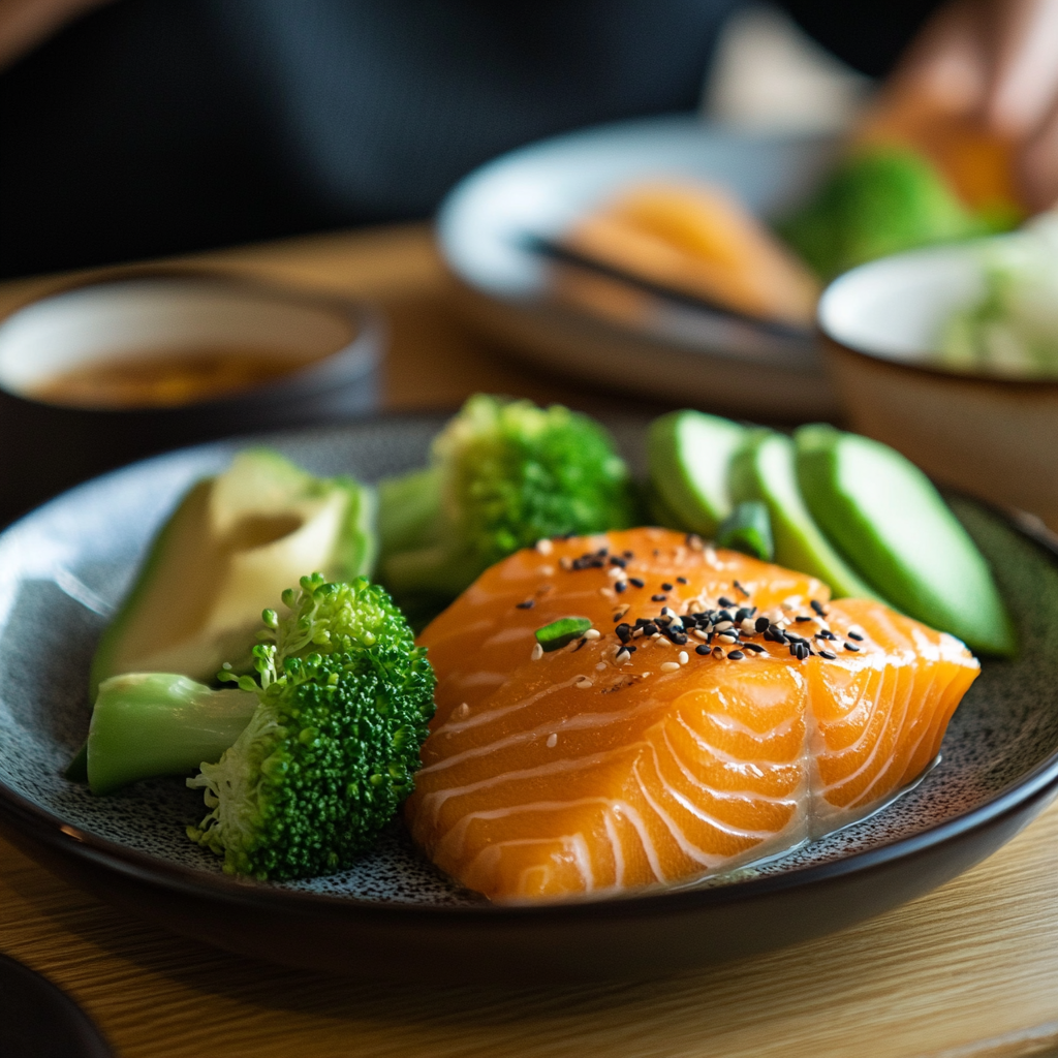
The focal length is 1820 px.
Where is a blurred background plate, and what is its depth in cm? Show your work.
Position in the image: (645, 321)
Endpoints: (447, 198), (819, 350)
Apparent span = sqrt((819 - 447)^2 + (350 - 198)^2) = 402 px
Actual span: about 14.7 cm
Depth = focal length * actual span / apparent span = 1820 * 14.7 / 402 = 66.6 cm
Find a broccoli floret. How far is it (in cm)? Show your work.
Position in the image: (320, 737)
Endpoints: (261, 876), (382, 588)
Apparent span = sqrt((382 - 261)^2 + (876 - 588)^2) = 312 px
Actual span: about 6.4 cm
Depth = focal length * actual span / apparent span = 1820 * 6.4 / 312 = 37.3 cm
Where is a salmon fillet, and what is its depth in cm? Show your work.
Position in the image: (664, 715)
Endpoints: (424, 753), (977, 668)
Apparent span = sqrt((977 - 424)^2 + (753 - 668)^2) = 559 px
Actual span: about 11.7 cm
Depth = focal length * actual span / apparent span = 1820 * 11.7 / 559 = 38.1 cm
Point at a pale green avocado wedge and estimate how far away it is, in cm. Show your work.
Position in the image: (234, 565)
Endpoints: (90, 677), (350, 478)
Apparent span = sqrt((350 - 90)^2 + (677 - 478)^2) = 327 px
Actual span: about 8.0 cm
Depth = focal length * actual span / apparent span = 1820 * 8.0 / 327 = 44.5 cm
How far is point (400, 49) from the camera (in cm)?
85.7
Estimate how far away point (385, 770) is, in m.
0.374
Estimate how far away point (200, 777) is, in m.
0.379
